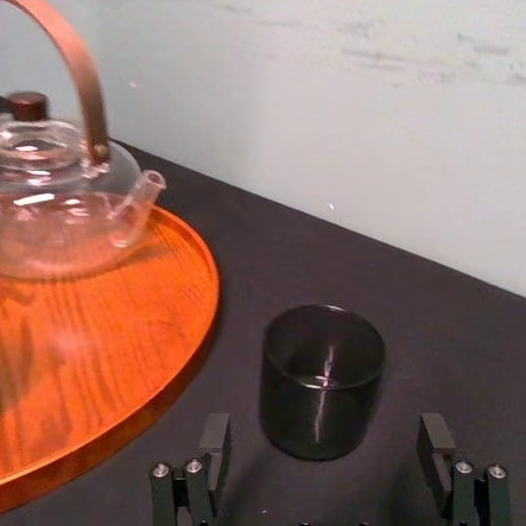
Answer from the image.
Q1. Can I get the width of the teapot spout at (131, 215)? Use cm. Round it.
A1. 2cm

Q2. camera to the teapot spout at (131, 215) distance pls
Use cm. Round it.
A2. 34cm

